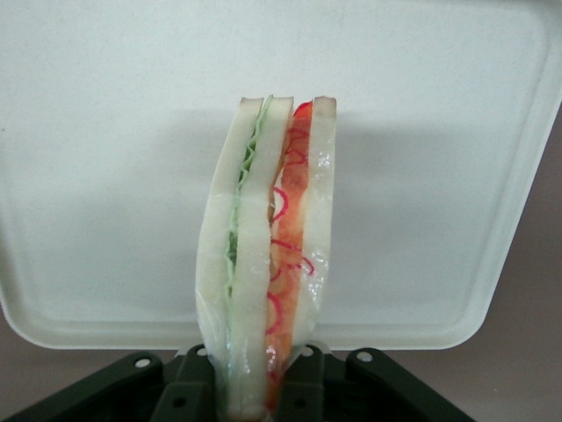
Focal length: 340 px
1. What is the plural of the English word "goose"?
The plural of "goose" is "geese".
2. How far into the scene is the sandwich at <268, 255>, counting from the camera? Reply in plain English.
4.5 inches, roughly.
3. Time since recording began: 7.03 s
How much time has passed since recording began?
7.03 s
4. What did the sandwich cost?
The photo doesn't show a price, so I can't tell what it cost.
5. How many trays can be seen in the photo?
One tray
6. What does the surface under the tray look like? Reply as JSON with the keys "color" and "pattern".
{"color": "greyish brown", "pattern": "plain"}
